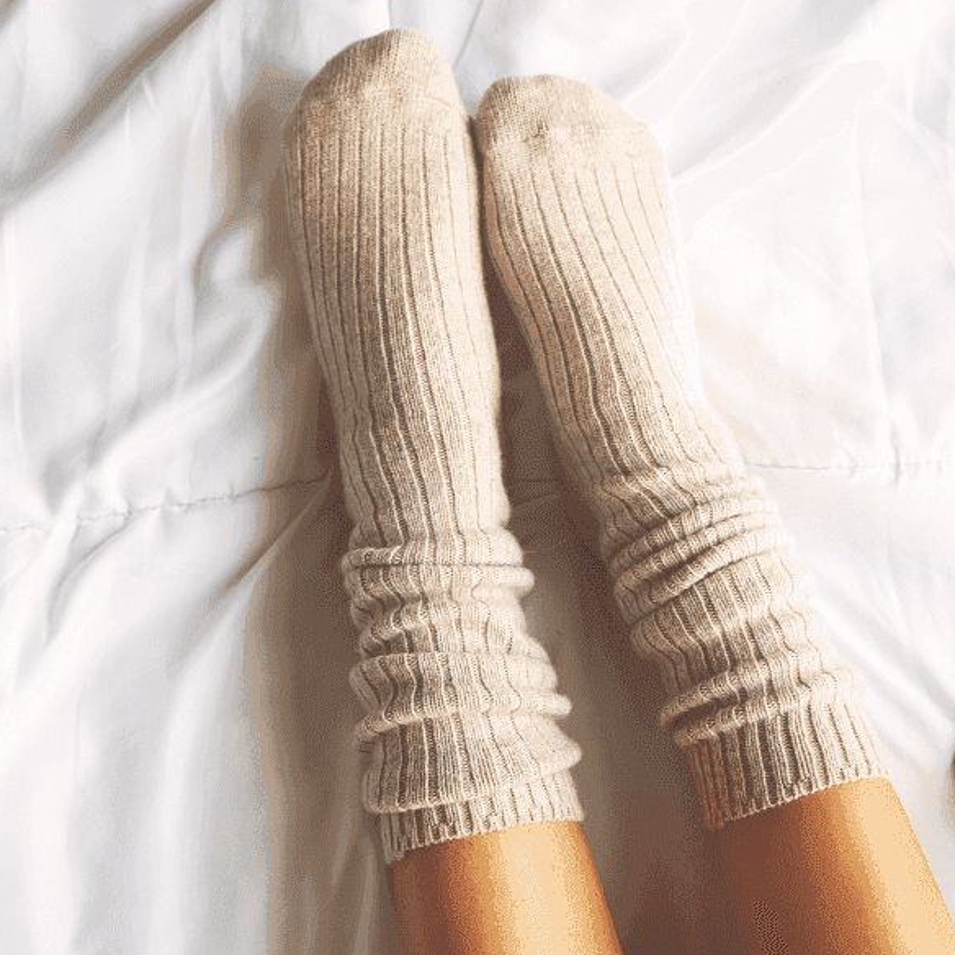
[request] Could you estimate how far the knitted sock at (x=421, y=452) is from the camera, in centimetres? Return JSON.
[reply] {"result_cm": 51.9}
